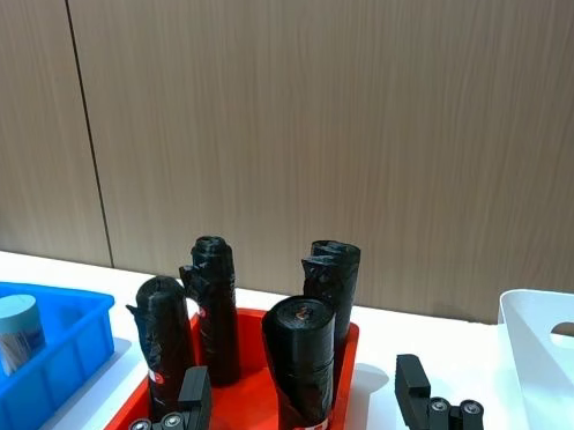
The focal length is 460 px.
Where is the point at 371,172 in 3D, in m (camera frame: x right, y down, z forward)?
(0.104, -0.052, 0.563)

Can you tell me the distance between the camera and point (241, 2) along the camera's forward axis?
55.0cm

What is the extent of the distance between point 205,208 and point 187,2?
0.268 m

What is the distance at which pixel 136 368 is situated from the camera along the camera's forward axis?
50.7 centimetres

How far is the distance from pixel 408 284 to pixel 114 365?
0.376 meters

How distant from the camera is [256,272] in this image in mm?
668

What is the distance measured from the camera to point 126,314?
24.30 inches

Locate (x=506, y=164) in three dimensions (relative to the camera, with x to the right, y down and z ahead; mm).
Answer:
(246, -56, 507)

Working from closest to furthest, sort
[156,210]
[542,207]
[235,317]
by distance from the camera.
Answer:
[235,317], [542,207], [156,210]

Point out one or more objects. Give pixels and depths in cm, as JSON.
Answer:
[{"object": "white box", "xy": [571, 383], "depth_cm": 44.4}]

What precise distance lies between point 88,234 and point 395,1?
0.571 m

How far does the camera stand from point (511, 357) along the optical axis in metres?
0.333

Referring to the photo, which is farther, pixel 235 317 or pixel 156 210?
pixel 156 210

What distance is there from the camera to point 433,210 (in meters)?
0.553

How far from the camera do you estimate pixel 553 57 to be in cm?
45.7

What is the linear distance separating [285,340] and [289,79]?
36.0 cm

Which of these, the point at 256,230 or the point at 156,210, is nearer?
the point at 256,230

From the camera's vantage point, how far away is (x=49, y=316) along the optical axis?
546 mm
